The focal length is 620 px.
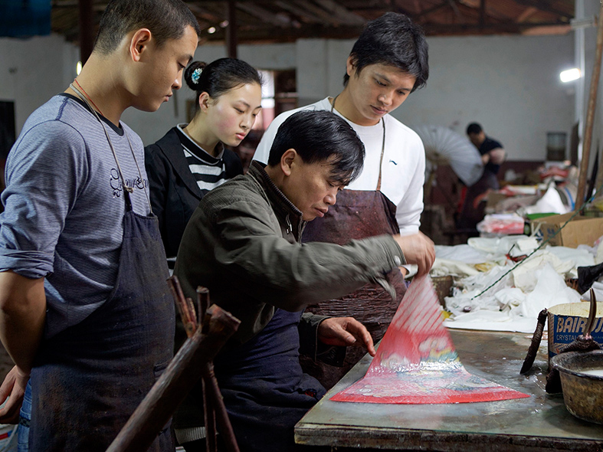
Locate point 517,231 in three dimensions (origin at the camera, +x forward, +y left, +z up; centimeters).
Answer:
(466, -163, -4)

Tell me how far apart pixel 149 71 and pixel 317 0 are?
379 inches

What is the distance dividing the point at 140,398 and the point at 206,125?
140 cm

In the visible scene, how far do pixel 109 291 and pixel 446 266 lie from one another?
7.60 ft

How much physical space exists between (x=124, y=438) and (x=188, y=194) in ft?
5.11

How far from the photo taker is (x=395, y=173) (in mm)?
2518

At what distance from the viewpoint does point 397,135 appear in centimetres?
257

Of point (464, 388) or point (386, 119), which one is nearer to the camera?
point (464, 388)

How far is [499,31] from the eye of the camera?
12.2m

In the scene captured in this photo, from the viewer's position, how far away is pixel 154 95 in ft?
4.97

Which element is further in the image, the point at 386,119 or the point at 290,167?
the point at 386,119

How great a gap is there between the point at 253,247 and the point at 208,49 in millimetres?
12938

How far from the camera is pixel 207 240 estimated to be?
1.56m

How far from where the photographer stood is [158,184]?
2434mm

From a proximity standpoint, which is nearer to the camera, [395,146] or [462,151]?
[395,146]

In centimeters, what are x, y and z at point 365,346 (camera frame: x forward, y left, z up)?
(197, -20, -38)

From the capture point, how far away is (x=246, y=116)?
2.63 meters

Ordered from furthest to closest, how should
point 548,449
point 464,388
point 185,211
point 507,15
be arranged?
point 507,15 → point 185,211 → point 464,388 → point 548,449

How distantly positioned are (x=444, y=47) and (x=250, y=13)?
13.1 ft

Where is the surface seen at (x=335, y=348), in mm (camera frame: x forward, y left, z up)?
(2018, -112, -396)

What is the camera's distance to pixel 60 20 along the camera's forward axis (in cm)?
1311

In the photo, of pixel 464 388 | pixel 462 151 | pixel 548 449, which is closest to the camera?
pixel 548 449

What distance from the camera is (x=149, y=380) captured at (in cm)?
149
